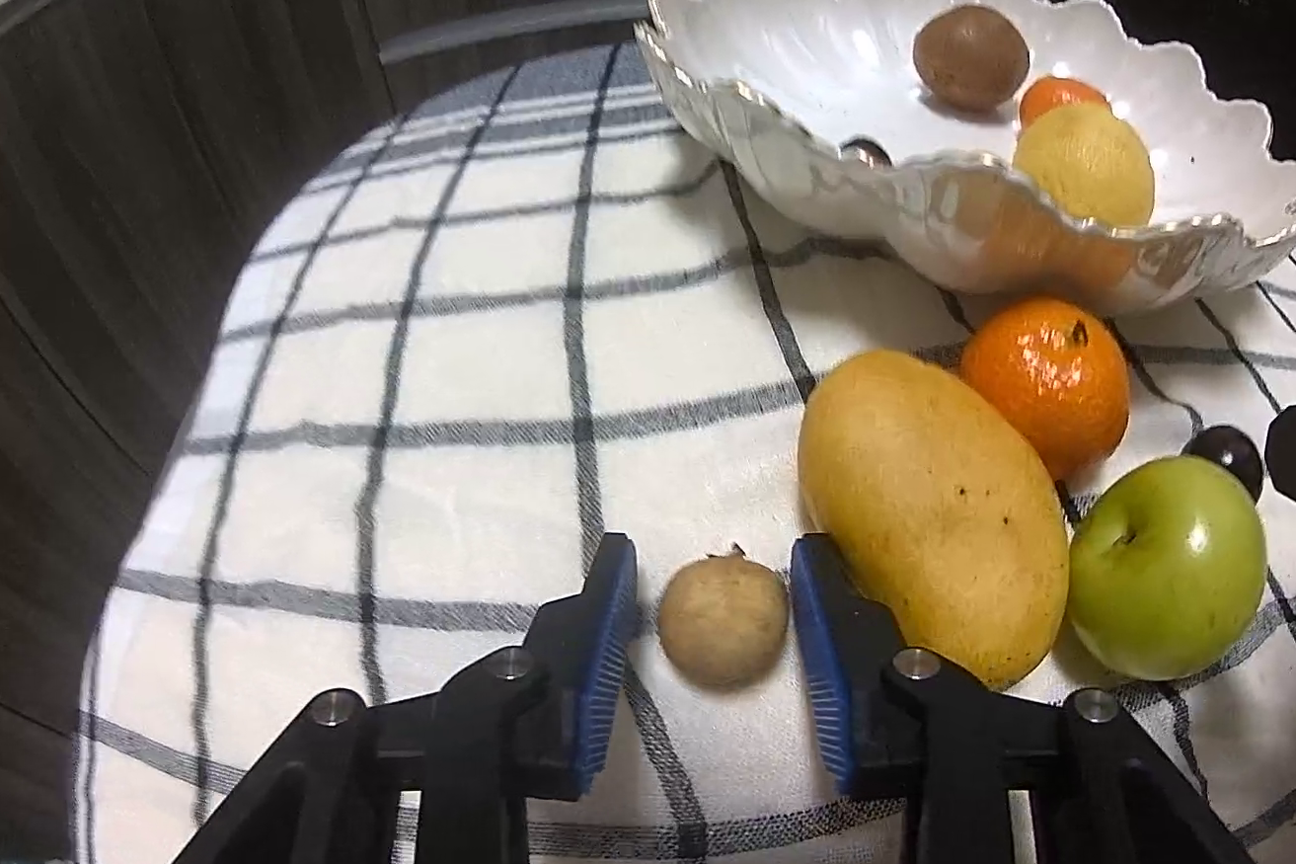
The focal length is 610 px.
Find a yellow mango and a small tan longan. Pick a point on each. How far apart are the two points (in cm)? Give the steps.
Yellow mango: at (933, 516), depth ≈ 10.6 cm
Small tan longan: at (723, 620), depth ≈ 10.4 cm
Gap across the image ≈ 4.3 cm
Depth gap = 10.6 - 10.4 = 0.2 cm
Straight-line distance = √(gap across the image² + depth gap²) = √(4.3² + 0.2²) = 4.3 cm
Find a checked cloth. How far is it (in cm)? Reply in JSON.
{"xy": [424, 368], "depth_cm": 17.3}
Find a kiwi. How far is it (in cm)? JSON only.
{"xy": [972, 57], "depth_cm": 23.1}
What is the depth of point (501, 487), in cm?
14.7
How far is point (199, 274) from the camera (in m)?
0.698
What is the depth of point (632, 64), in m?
0.326
